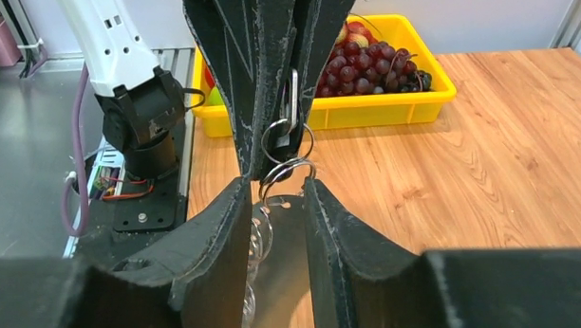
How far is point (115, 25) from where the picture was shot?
384 millimetres

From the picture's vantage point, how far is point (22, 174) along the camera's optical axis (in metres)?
0.53

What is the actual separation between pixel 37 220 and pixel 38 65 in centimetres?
35.9

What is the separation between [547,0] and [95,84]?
802 millimetres

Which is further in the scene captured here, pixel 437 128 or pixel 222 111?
pixel 437 128

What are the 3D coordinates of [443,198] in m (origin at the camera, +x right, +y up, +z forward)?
(0.192, -0.043, 0.518)

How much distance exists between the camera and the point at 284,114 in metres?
0.14

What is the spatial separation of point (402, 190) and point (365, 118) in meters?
0.12

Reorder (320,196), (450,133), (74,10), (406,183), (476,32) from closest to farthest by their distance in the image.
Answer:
(320,196) < (74,10) < (406,183) < (450,133) < (476,32)

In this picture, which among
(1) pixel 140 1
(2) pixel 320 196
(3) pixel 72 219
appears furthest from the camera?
(1) pixel 140 1

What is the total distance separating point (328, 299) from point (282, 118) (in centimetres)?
6.8

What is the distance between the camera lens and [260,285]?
43.1 cm

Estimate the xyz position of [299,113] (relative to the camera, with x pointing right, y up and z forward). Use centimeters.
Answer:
(0.3, 1.7, 13.8)

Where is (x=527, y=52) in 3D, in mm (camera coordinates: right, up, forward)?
(451, 212, 767)

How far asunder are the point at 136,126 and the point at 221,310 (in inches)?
14.82

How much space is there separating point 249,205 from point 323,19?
63 millimetres

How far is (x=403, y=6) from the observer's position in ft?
2.41

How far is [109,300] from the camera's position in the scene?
39mm

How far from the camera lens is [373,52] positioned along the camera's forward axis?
0.58 metres

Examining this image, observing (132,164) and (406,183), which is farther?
(406,183)

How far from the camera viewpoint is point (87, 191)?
50.0cm

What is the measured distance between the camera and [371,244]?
8.7cm
